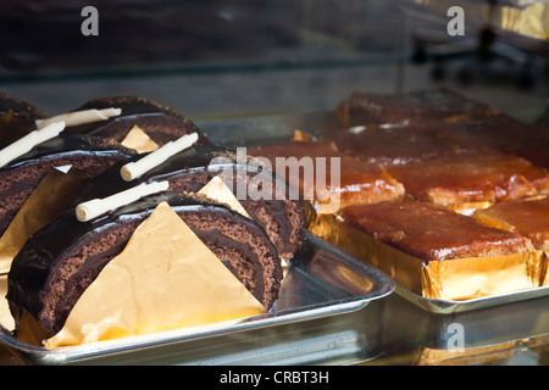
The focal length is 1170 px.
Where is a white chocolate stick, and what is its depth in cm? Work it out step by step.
Position in the image: (117, 200)
Endpoints: (76, 215), (168, 183)
Span in pixels = sqrt((168 - 76)**2 + (215 - 183)**2) = 97 px
Physical span ~ 3.8 cm
Distance from the camera = focal length * physical span / span in pixels = 1170 * 3.8 / 97 = 45.8 cm
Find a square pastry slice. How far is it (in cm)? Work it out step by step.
Position in the image: (441, 251)
Endpoints: (340, 229), (541, 276)
Span in pixels = sqrt((541 - 340)**2 + (276 - 229)**2) = 206 px
Physical span ~ 9.2 cm
Distance from the camera = focal length * physical span / span in pixels = 1170 * 9.2 / 206 = 52.3 cm
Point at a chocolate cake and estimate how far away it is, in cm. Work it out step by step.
Position in the image: (110, 233)
Endpoints: (10, 272), (266, 235)
Span in pixels = sqrt((266 - 10)**2 + (272 - 235)**2) = 259 px
Physical span ~ 10.0 cm
Distance from the camera = focal length * physical span / span in pixels = 1170 * 10.0 / 259 = 45.2 cm
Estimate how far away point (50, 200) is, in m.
0.508
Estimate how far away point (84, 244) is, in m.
0.446
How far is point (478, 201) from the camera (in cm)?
61.8
